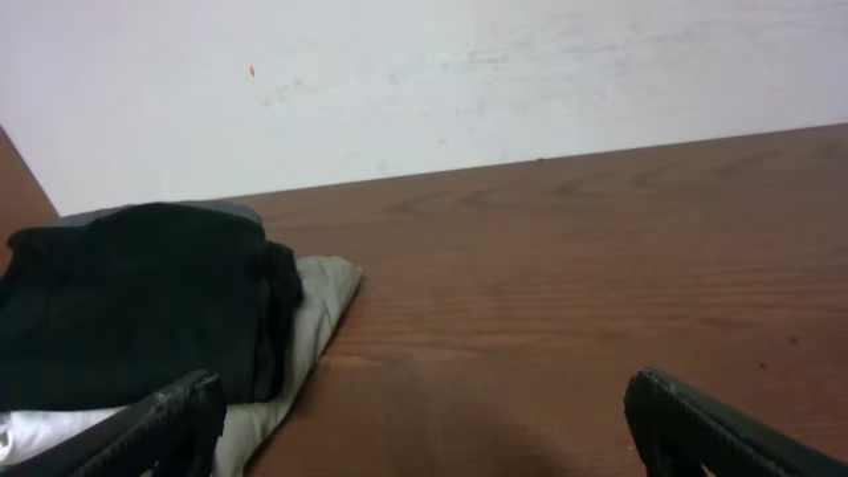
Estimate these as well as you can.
With respect to the fingers, the garment at 151,296 is located on the left.
In the pointing direction, the distance still to close between the jaws and the garment at 151,296 is 14.1 cm.
